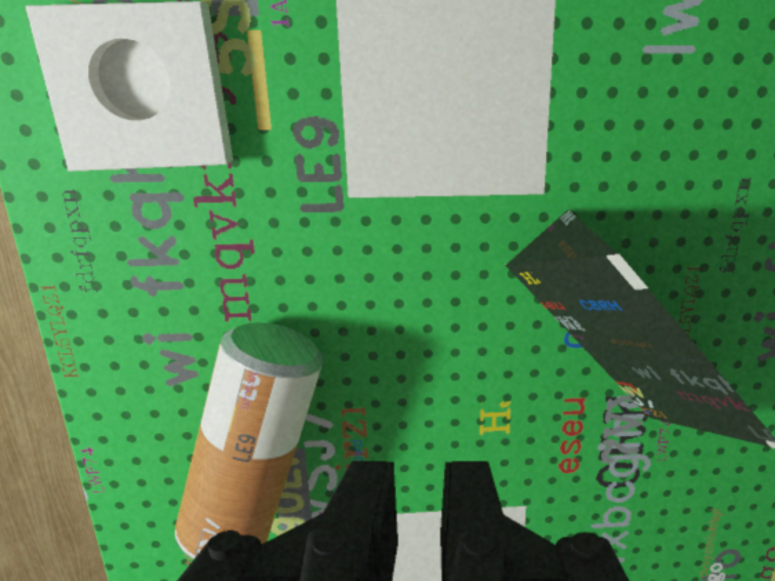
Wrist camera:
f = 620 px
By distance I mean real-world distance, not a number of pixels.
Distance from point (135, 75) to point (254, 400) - 166 mm
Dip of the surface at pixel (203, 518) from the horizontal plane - 24 deg
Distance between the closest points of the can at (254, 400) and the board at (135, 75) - 84 mm
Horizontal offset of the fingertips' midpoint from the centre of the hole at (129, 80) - 139 mm
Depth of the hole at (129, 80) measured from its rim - 11 mm
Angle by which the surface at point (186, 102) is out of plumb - 90 deg
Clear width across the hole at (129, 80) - 36 mm
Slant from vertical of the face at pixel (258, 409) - 86 deg
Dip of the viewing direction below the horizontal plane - 69 deg
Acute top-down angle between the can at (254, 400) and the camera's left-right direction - 73 deg
